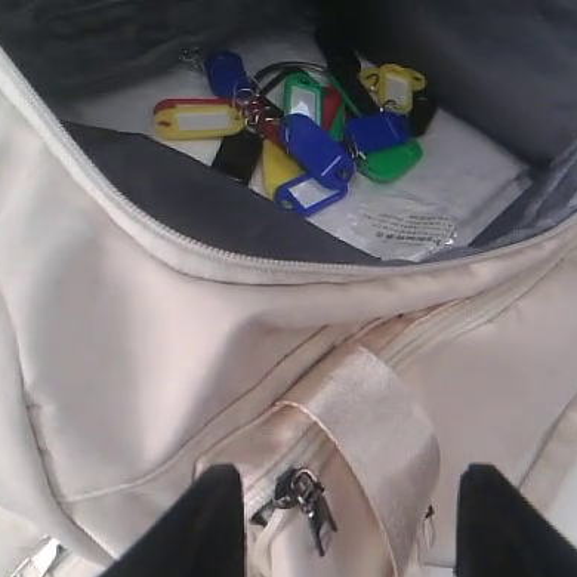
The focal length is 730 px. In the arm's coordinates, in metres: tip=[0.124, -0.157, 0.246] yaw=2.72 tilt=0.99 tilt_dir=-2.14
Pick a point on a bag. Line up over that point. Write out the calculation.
Bag: pixel (139, 341)
Going straight down, the gripper lands: below the image
Gap right in the image: about -0.043 m
Gap up in the image: about 0.062 m
Image right, in the arm's axes = (cos(yaw), sin(yaw)) = (cos(2.72), sin(2.72)) = (-0.912, 0.409)
Image up, in the arm's axes = (-sin(yaw), cos(yaw)) = (-0.409, -0.912)
Move = gap right * image right + gap up * image up = -0.043 * (-0.912, 0.409) + 0.062 * (-0.409, -0.912) = (0.014, -0.074) m
New position = tip + move = (0.124, -0.157) + (0.014, -0.074) = (0.138, -0.231) m
Distance to move = sqrt(0.014^2 + (-0.074)^2) = 0.075 m
Lined up before moving (within 0.02 m)? 0.075 >= 0.02, so no
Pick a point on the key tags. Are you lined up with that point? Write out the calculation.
Key tags: pixel (312, 129)
Going straight down, the gripper lands: below the image
Gap right in the image: about 0.014 m
Gap up in the image: about 0.259 m
Image right, in the arm's axes = (cos(yaw), sin(yaw)) = (cos(2.72), sin(2.72)) = (-0.912, 0.409)
Image up, in the arm's axes = (-sin(yaw), cos(yaw)) = (-0.409, -0.912)
Move = gap right * image right + gap up * image up = 0.014 * (-0.912, 0.409) + 0.259 * (-0.409, -0.912) = (-0.119, -0.230) m
New position = tip + move = (0.124, -0.157) + (-0.119, -0.230) = (0.005, -0.387) m
Distance to move = sqrt((-0.119)^2 + (-0.230)^2) = 0.259 m
Lined up (within 0.02 m)? 0.259 >= 0.02, so no
